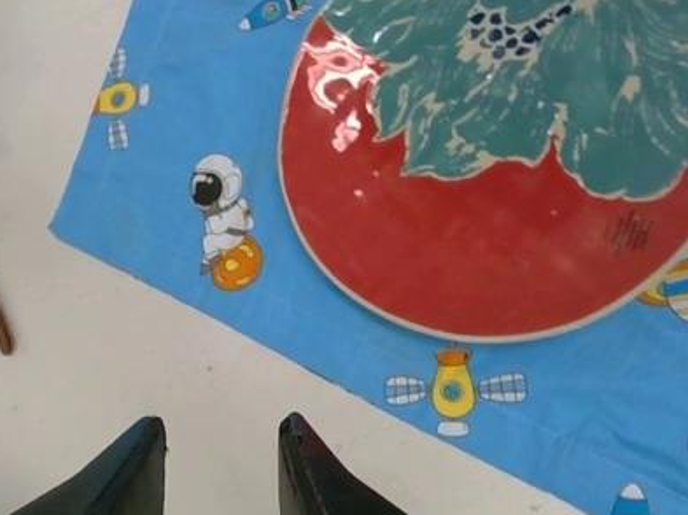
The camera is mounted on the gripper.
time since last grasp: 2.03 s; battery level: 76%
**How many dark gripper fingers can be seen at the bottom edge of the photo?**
Two dark gripper fingers can be seen.

**Along the tool's pointing axis, how far past the tip is the plate near (522, 176) (mm)?**
about 193 mm

**lateral delta fingertips to the plate near (522, 176)
I need it in mm.**
141 mm to the right

**Tell me how far the end effector's fingertips are from the placemat near (189, 107). I need it in mm.**
about 330 mm

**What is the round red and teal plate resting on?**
A blue space-themed cloth

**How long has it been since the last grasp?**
2.03 s

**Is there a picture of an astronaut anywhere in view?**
Yes, there is.

